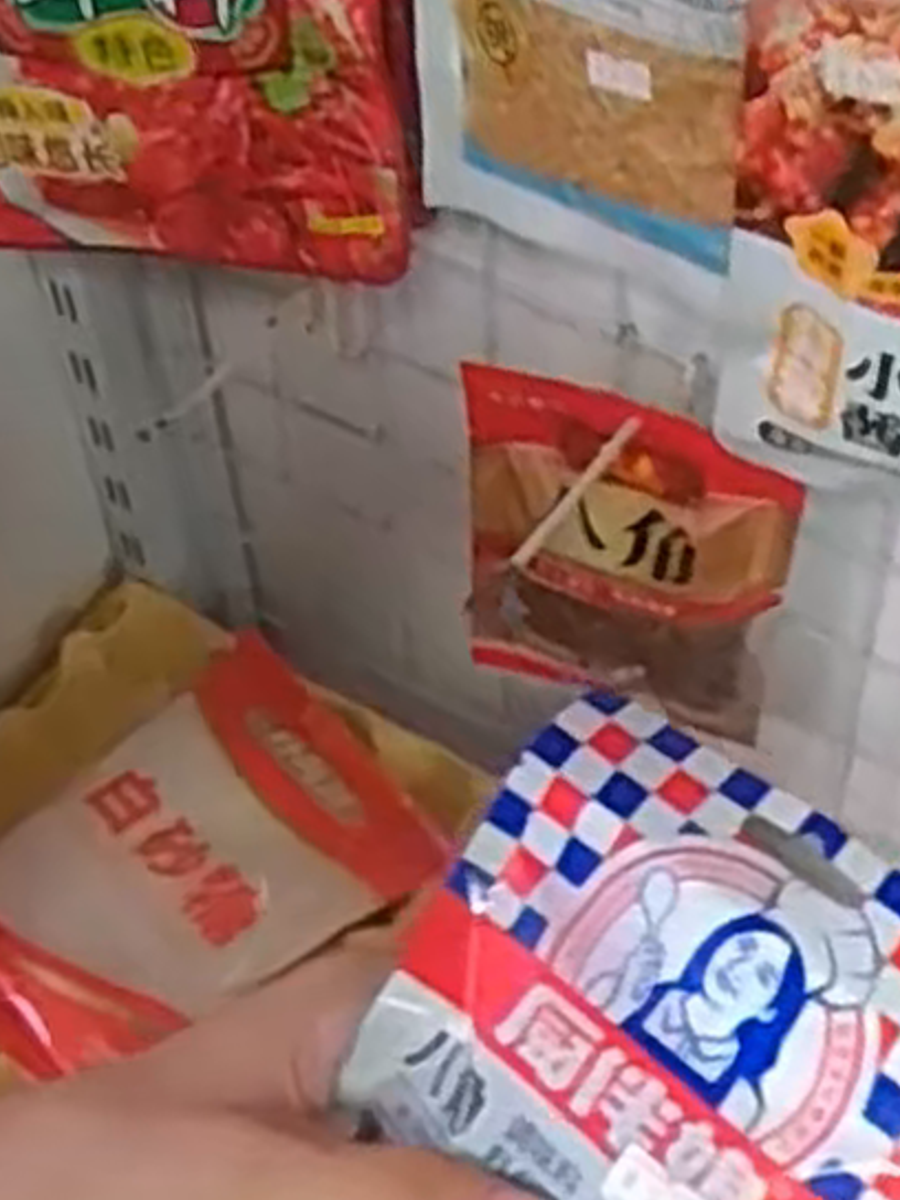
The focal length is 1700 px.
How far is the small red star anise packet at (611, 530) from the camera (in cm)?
64.9
